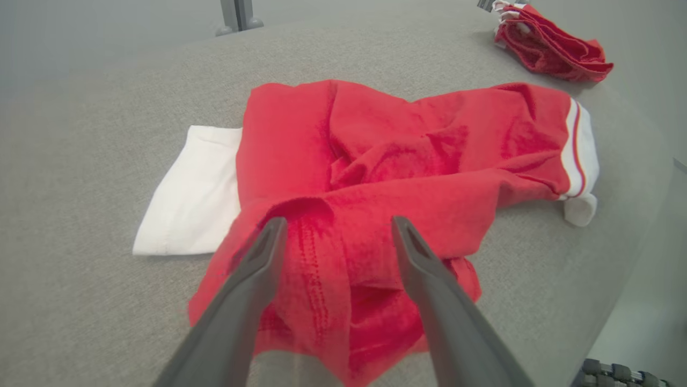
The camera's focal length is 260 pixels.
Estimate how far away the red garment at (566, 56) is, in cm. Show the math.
Real size ~ 14.7 cm
Endpoints: (500, 21), (604, 77)
Apparent size = sqrt((604 - 500)**2 + (77 - 21)**2) = 118 px
Distance = focal length * real size / apparent size = 260 * 14.7 / 118 = 32.4 cm
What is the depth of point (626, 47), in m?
0.731
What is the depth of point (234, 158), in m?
0.183
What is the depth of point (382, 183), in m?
0.136
